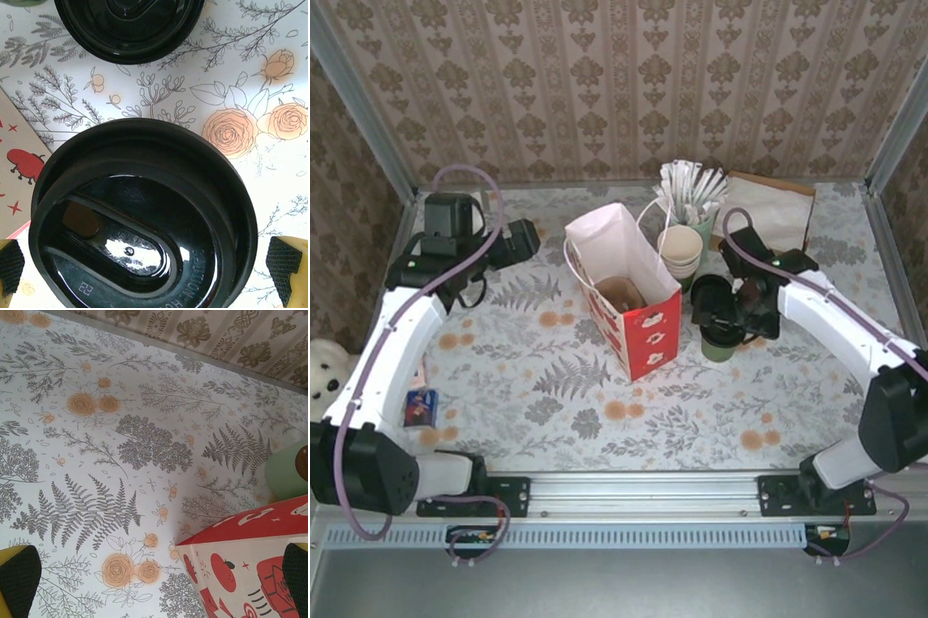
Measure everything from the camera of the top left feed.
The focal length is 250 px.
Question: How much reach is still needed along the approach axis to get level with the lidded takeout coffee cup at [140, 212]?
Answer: Approximately 0.6 centimetres.

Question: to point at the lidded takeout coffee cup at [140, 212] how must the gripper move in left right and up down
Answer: Adjust 0.2 centimetres to the left and 1.3 centimetres up.

